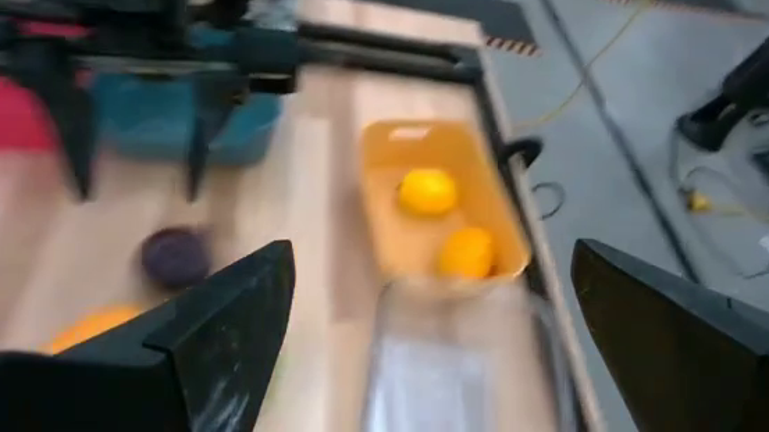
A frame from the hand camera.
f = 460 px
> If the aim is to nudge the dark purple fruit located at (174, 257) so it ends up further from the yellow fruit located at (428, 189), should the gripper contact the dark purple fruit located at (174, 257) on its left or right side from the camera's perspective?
right
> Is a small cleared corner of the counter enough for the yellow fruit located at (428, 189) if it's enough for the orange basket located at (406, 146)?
yes
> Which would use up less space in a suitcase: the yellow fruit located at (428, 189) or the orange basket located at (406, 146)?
the yellow fruit
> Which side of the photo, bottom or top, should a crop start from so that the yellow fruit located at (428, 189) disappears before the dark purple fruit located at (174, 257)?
top
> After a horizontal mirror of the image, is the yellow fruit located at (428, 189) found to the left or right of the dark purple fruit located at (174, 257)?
left
